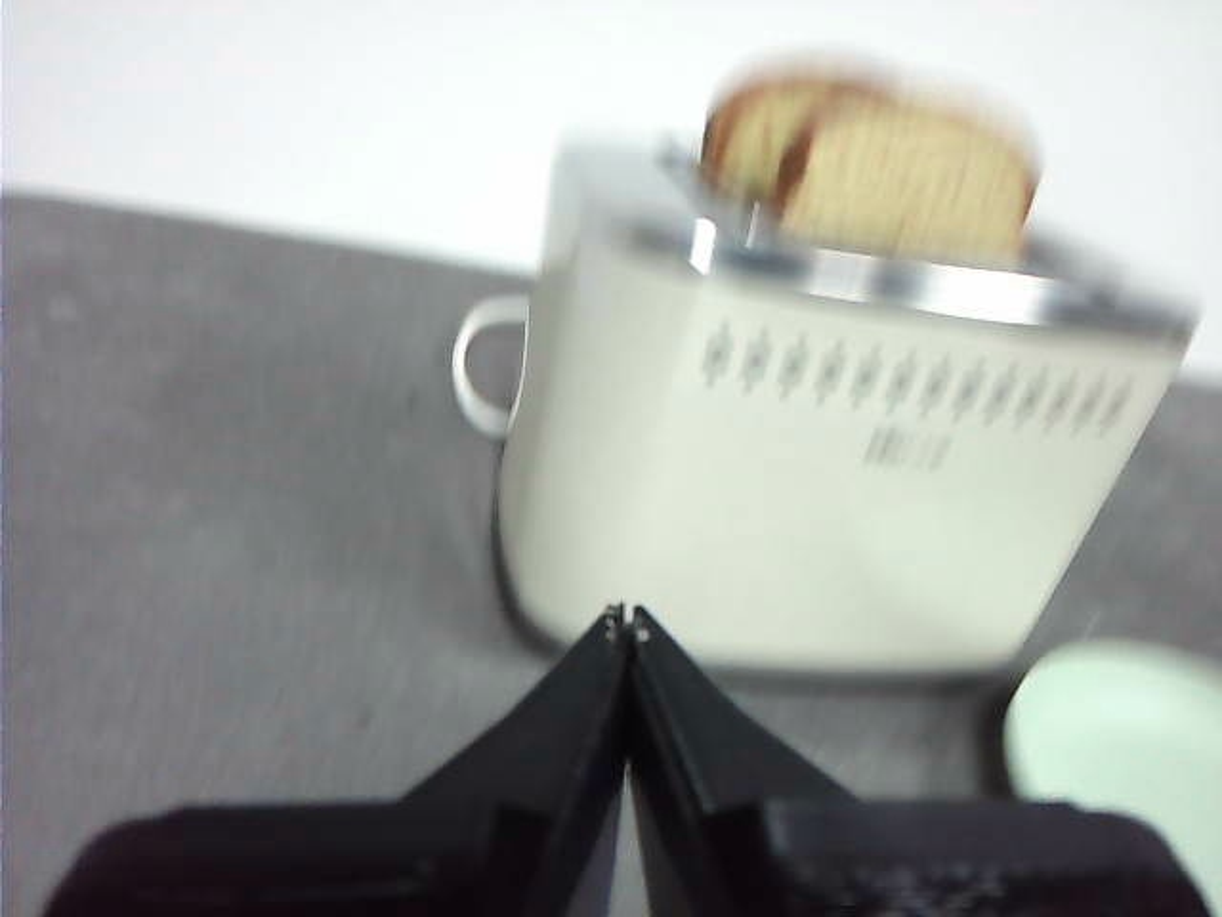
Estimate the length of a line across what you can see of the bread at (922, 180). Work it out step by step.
Physical span: about 9.6 cm
Endpoints: (783, 159), (1032, 198)
Span in pixels = sqrt((1032 - 783)^2 + (198 - 159)^2) = 252 px
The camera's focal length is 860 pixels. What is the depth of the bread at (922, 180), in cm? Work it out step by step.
Depth = focal length * physical span / span in pixels = 860 * 9.6 / 252 = 32.8 cm
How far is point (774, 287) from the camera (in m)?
0.27
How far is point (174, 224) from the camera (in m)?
0.72
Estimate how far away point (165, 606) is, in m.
0.35
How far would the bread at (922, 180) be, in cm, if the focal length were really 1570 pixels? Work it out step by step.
Depth = focal length * physical span / span in pixels = 1570 * 9.6 / 252 = 59.8 cm
